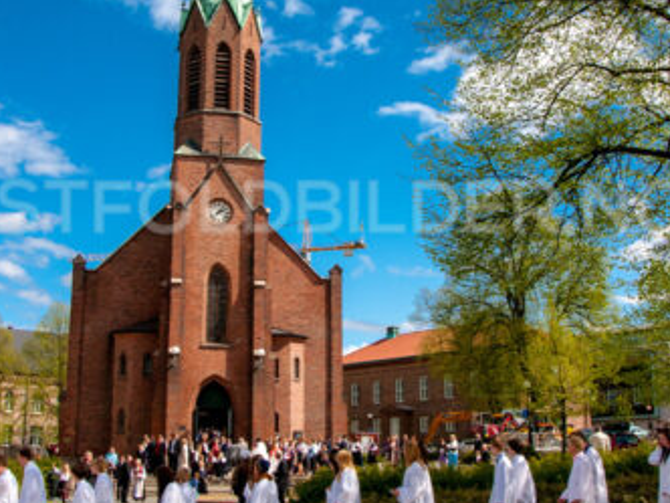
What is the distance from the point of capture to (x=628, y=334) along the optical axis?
37.6m

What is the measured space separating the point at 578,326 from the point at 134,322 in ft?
69.7

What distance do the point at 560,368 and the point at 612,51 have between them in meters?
19.4

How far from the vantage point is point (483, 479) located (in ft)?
46.2

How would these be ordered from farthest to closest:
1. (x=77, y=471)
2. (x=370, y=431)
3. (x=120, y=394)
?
(x=370, y=431) > (x=120, y=394) > (x=77, y=471)

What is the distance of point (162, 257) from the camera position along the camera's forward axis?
4339 centimetres

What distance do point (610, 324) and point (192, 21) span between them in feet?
88.0

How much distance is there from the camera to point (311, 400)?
4294cm

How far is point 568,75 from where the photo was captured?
15540 millimetres

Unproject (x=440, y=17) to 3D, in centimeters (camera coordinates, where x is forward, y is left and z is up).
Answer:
(1619, -204, 451)

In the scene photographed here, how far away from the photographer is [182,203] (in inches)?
1653

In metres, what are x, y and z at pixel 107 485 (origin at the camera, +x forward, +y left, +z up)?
(12.53, 3.31, -3.40)

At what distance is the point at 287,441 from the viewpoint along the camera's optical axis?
3610cm

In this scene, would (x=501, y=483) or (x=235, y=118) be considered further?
(x=235, y=118)

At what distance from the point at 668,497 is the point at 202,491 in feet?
59.3

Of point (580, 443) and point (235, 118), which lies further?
point (235, 118)

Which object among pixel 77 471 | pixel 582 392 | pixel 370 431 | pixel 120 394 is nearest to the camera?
pixel 77 471

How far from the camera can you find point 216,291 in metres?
41.3

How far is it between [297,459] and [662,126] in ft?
72.3

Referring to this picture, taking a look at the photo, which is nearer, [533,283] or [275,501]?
[275,501]

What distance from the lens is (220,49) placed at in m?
45.5

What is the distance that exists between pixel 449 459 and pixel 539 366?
6.99 meters

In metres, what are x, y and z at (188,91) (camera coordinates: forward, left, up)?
(46.02, 8.02, 8.73)
